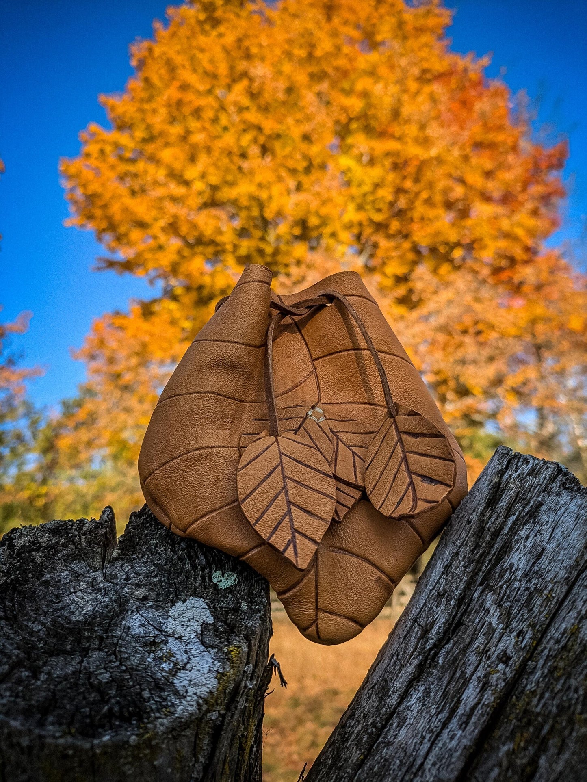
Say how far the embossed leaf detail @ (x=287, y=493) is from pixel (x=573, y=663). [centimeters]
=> ~11.0 centimeters
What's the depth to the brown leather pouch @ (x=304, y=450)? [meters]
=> ~0.230 meters
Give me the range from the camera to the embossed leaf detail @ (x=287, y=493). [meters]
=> ~0.220 meters
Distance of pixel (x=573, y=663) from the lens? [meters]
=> ~0.186 meters
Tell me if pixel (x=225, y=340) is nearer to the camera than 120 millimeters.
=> Nope
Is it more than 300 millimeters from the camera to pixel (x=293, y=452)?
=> Nope
